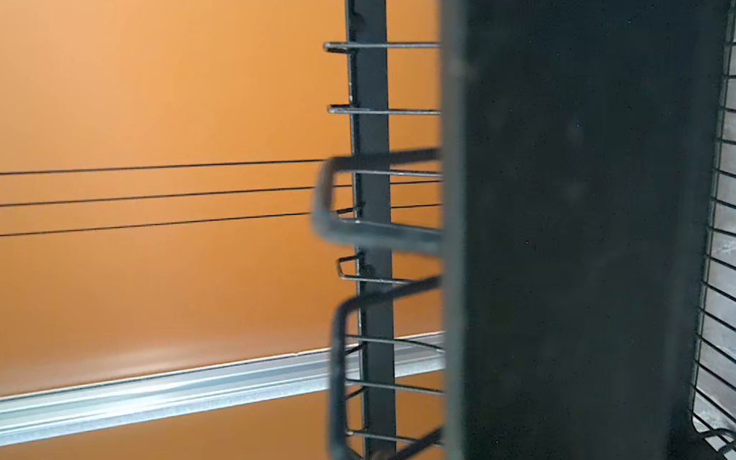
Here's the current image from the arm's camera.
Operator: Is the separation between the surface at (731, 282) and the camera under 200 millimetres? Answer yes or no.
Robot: No
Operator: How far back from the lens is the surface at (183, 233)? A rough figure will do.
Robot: 517 millimetres
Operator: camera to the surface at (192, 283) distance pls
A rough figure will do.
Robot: 587 millimetres
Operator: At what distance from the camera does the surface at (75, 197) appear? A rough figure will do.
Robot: 466 millimetres
